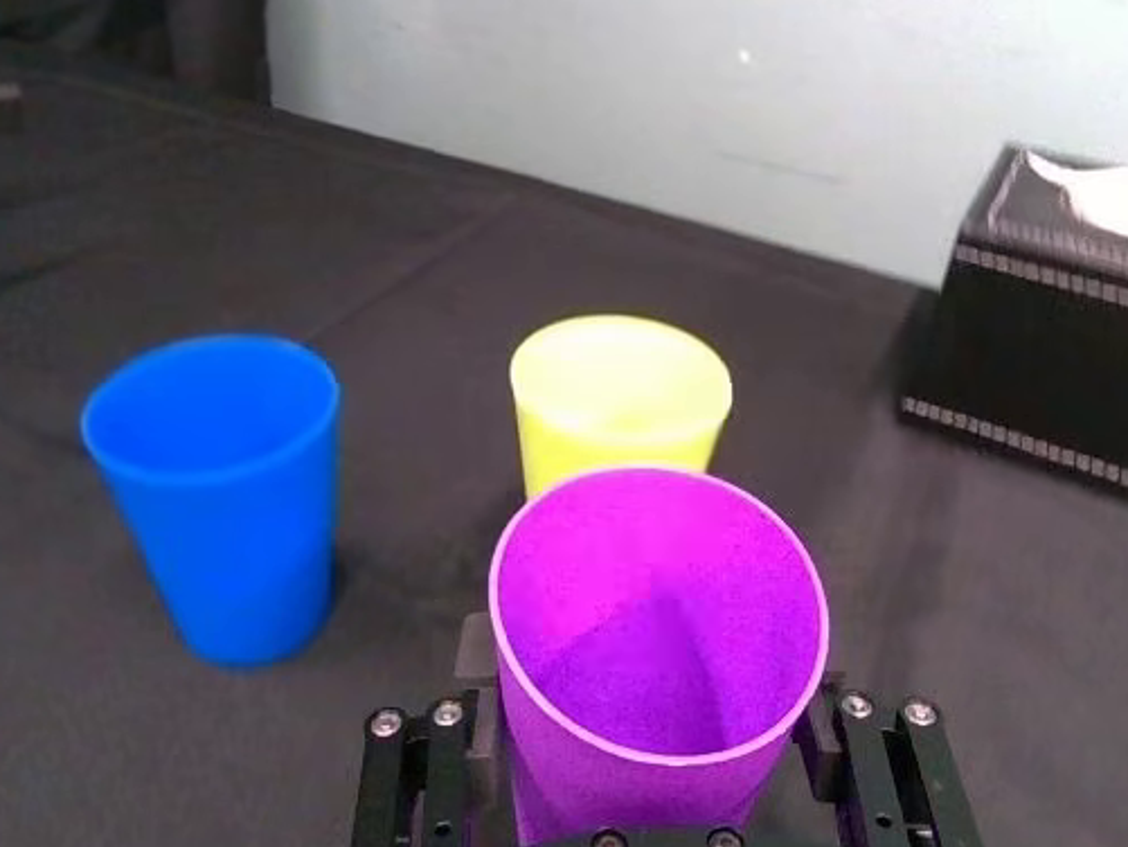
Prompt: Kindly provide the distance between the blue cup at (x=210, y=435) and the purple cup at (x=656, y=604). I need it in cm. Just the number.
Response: 15.7

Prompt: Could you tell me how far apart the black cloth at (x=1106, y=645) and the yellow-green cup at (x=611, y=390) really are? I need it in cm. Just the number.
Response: 18.6

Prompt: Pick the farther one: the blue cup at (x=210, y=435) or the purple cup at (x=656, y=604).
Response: blue cup

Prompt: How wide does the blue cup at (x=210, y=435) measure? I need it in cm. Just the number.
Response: 5.6

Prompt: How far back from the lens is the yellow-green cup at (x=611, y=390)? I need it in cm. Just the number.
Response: 28.9

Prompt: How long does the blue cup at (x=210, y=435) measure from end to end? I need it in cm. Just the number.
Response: 9.6

